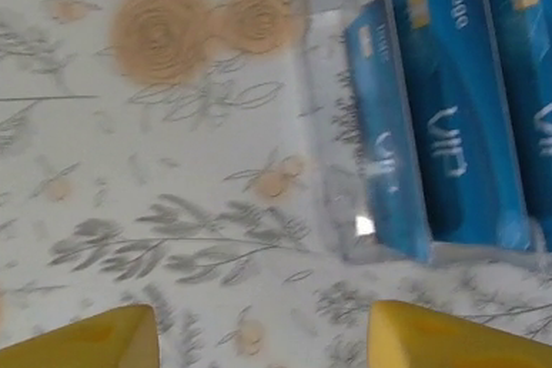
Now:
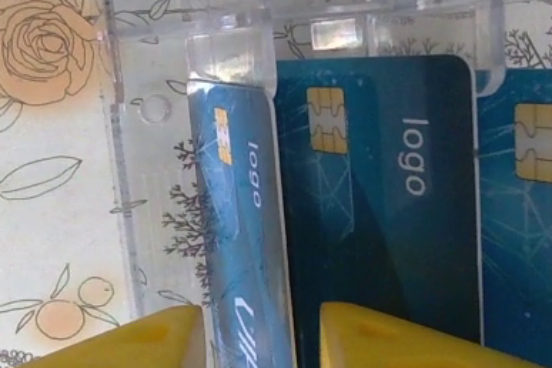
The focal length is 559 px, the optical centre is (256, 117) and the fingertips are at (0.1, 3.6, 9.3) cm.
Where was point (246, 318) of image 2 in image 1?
[388, 147]
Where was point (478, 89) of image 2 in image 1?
out of view
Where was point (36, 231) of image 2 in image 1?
[257, 127]
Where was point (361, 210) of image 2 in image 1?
[440, 51]
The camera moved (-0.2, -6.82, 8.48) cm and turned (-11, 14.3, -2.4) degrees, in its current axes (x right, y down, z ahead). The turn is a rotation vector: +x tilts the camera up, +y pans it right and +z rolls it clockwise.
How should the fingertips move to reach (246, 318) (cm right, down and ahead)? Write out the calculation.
Same point in image 1: (388, 147)
Lens distortion: small
Corrected for the turn = (388, 147) rotated by (11, -14.3, 2.4) degrees = (247, 42)
Disparity in y = 42 - 318 = -276 px
Pixels from centre = 42 - 117 = -75 px
Depth = (focal length · move down - pixels from centre · move ahead) / disparity = (559 · (-6.82) - (-75) · 8.48) / (-276) = (-3812.38 - (-636)) / (-276) = -3176.38 / (-276) = 11.5 cm
Right of the camera = (x - centre x) · depth / focal length = (246 - 256) · 11.5 / 559 = -0.2 cm
Down from the camera = (y - centre y) · depth / focal length = (318 - 117) · 11.5 / 559 = 4.1 cm
Offset = (right, down, depth) - fingertips = (-0.2, 4.1, 11.5) - (0.1, 3.6, 9.3) = (-0.3, 0.5, 2.2) cm
Between the fingers? no
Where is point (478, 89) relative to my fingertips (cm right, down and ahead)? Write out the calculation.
Same point in image 1: out of view, so can't triangulate
Estimated depth ≈ 7.8 cm
Right of the camera = (x - centre x) · depth / focal length = (478 - 256) · 7.8 / 559 = 3.1 cm
Down from the camera = (y - centre y) · depth / focal length = (89 - 117) · 7.8 / 559 = -0.4 cm
Offset = (right, down, depth) - fingertips = (3.1, -0.4, 7.8) - (0.1, 3.6, 9.3) = (3.0, -4.0, -1.5) cm
Between the fingers? no
